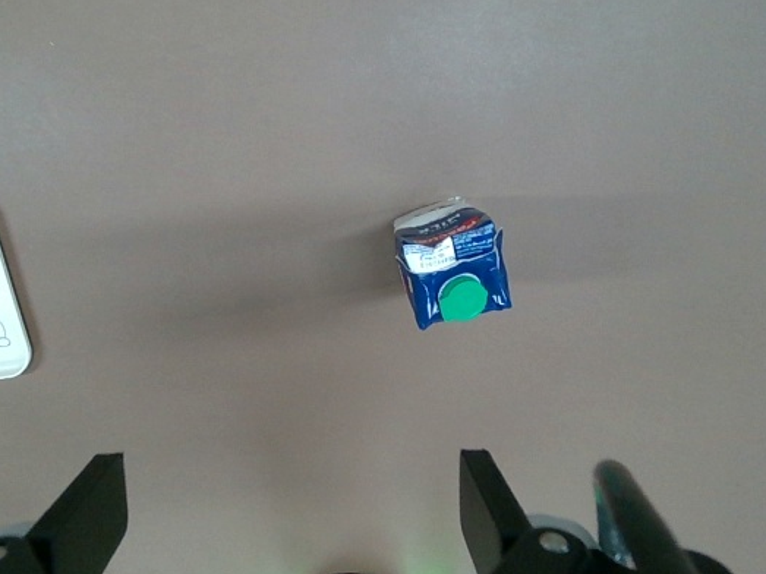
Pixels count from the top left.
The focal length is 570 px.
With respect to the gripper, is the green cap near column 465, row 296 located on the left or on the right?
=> Right
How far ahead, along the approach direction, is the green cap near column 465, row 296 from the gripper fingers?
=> 22.9 cm
